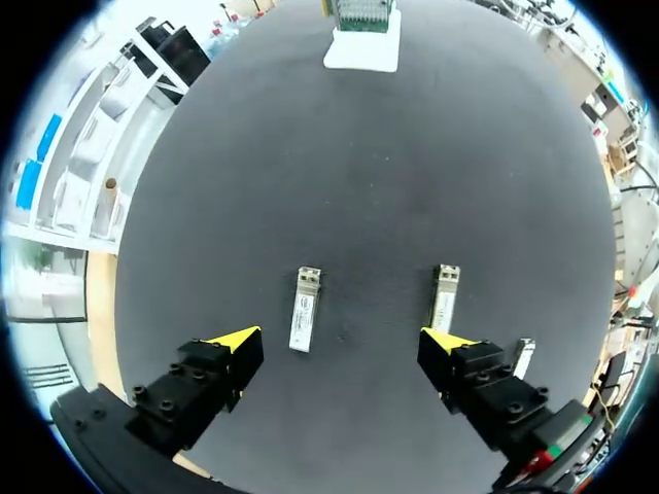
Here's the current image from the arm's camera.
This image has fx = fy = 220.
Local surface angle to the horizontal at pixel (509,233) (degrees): 0
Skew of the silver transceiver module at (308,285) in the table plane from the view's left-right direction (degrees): 81
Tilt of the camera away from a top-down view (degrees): 13
